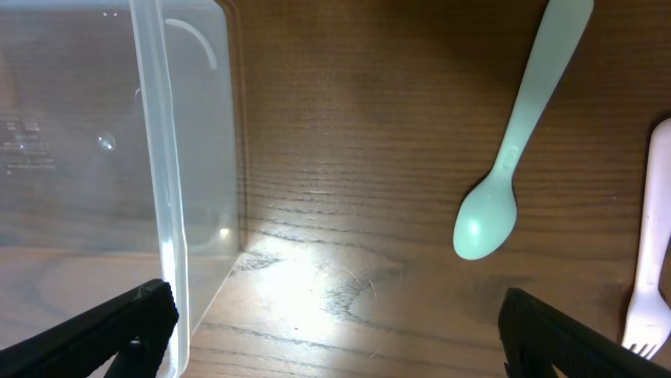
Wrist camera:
Looking at the wrist feed, should the fingers be moved up or down to point at the container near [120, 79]? Answer in a sentence.
In the wrist camera frame, the gripper points at the container by going up.

How far do I need to slide sideways to line up with the container? Answer in inches. Answer in a sentence.
To line the gripper up with the container, it needs to move 5.2in left.

camera to the container distance pls
Answer in inches. Tell me briefly.
From the lens, the container is about 8.2in away.

